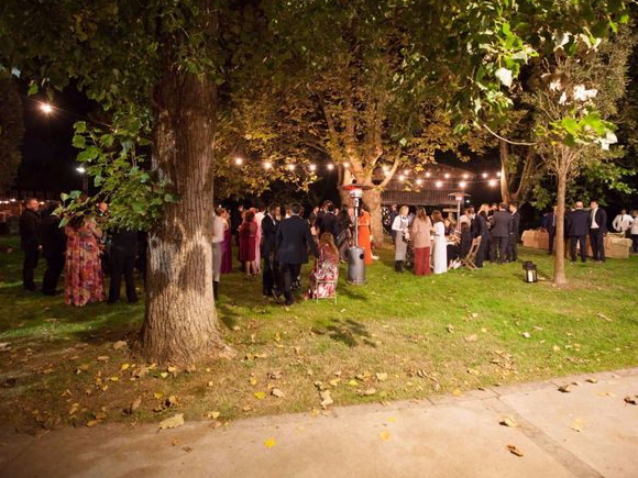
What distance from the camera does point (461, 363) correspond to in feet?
19.3

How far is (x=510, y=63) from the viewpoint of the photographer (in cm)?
357

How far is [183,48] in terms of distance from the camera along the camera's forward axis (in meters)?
4.74

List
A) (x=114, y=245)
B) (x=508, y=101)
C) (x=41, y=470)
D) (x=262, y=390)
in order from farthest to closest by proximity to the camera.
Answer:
(x=114, y=245) → (x=262, y=390) → (x=508, y=101) → (x=41, y=470)

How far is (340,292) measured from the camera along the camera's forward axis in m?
9.90

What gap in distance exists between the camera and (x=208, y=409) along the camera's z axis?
4.52 metres

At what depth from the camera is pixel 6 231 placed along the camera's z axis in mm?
26618

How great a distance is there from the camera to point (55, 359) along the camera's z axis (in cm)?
585

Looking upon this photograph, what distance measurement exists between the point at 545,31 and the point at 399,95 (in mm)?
1678

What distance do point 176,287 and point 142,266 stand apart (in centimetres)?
688

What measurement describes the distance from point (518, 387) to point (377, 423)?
79.7 inches

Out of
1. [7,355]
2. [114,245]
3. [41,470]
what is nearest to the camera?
[41,470]

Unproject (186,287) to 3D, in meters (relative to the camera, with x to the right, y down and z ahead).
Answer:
(-1.66, 0.60, 5.45)

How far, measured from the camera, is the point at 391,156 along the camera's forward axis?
60.4 ft

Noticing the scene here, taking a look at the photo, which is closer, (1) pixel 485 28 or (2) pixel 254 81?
(1) pixel 485 28

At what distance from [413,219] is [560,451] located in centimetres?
1015

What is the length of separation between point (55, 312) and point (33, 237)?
2770 millimetres

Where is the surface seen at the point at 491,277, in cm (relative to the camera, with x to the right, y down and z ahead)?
(471, 105, 1178)

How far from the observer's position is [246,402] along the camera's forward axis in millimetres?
4680

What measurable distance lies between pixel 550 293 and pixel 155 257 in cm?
872

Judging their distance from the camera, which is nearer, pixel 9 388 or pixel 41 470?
pixel 41 470

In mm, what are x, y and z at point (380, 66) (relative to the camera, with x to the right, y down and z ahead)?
(1155, -3267, 8120)
